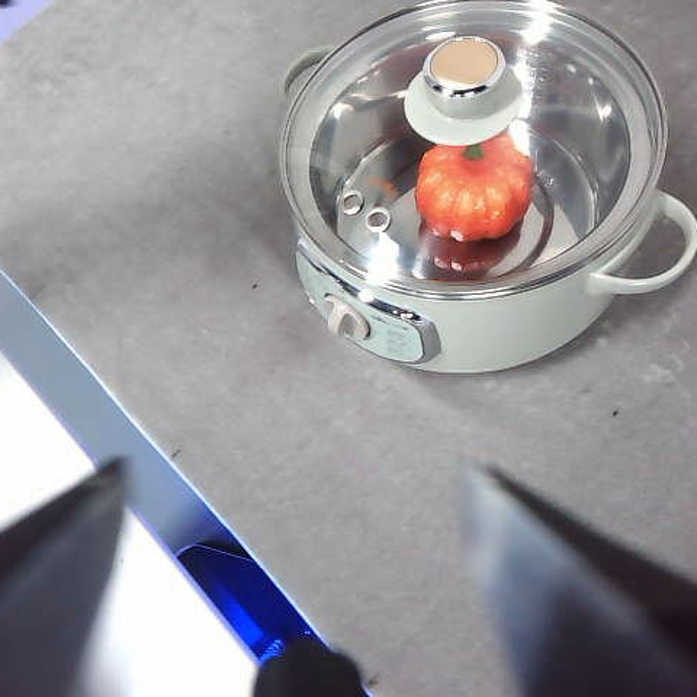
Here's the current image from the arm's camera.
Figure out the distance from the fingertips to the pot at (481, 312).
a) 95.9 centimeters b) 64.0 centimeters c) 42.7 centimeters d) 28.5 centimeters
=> d)
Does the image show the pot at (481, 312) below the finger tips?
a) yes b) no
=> b)
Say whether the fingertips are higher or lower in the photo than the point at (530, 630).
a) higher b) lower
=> a)
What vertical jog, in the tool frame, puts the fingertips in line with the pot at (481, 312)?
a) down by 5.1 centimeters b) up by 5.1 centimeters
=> a)
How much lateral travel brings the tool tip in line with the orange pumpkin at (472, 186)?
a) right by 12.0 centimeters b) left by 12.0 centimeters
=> a)
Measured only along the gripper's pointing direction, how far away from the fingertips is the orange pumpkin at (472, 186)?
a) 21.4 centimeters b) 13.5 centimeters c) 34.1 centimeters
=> c)
